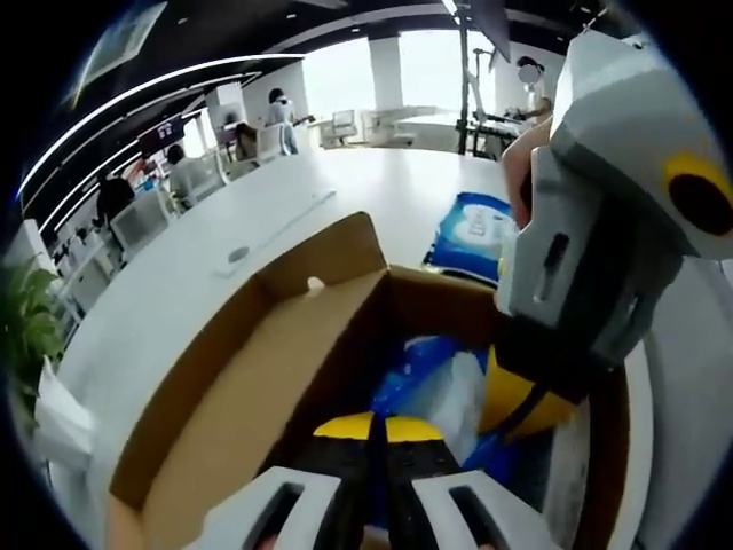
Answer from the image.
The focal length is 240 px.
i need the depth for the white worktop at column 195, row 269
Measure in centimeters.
I'd say 33.4 centimeters.
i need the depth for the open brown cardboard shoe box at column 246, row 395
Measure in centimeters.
About 11.8 centimeters from the camera.
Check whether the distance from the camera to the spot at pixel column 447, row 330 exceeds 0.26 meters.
No.
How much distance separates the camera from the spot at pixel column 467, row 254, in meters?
Looks like 0.224 meters.
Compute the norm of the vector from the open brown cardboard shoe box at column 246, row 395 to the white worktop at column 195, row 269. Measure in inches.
It comes to 13.5 inches.
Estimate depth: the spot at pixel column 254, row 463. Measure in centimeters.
It's about 7.0 centimeters away.
